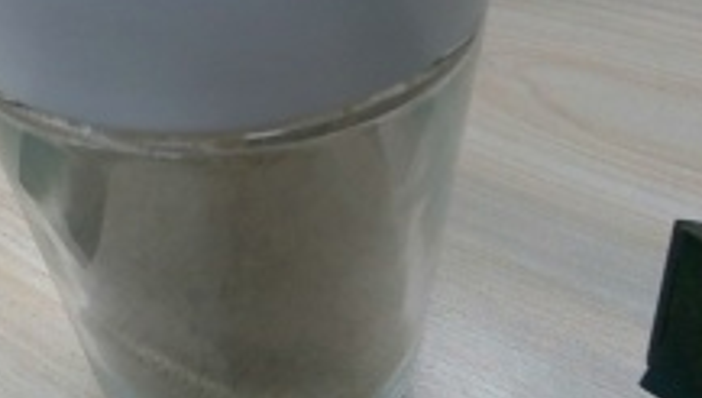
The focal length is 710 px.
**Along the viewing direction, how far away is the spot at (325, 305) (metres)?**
0.09 m or so.

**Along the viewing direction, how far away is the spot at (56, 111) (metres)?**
0.06 m or so.

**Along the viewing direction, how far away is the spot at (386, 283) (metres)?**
0.09 m or so.

